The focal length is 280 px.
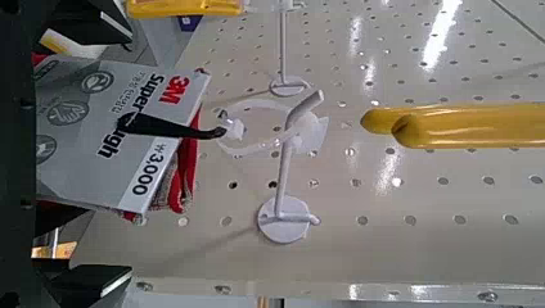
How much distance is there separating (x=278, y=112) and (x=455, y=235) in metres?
0.161

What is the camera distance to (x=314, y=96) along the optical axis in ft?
0.325

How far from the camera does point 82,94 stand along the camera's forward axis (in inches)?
4.92

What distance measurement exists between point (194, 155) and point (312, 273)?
0.093 metres

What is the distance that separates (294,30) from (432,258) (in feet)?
1.004

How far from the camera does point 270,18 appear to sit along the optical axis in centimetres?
39.0

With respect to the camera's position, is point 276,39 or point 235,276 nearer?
point 235,276

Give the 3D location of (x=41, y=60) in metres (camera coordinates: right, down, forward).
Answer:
(-0.116, -0.048, 0.138)

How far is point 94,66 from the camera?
5.40 inches

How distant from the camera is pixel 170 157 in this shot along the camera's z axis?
0.353 feet

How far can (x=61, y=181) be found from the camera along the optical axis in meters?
0.099

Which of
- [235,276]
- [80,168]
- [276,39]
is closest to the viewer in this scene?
[80,168]

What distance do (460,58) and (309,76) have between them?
6.06 inches

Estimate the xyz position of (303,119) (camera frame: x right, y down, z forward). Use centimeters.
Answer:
(1.2, -1.4, 10.7)

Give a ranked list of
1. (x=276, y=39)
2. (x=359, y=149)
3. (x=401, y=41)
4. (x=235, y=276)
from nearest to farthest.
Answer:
(x=235, y=276)
(x=359, y=149)
(x=401, y=41)
(x=276, y=39)

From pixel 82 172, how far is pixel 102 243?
104mm

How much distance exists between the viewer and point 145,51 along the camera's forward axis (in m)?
0.747

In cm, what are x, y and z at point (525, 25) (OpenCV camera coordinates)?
(28.0, -14.6, 30.8)

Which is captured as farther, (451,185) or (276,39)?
(276,39)

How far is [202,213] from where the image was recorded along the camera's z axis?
18.8cm

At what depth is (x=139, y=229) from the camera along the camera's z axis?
0.607 ft

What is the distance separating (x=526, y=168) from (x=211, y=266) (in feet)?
0.710
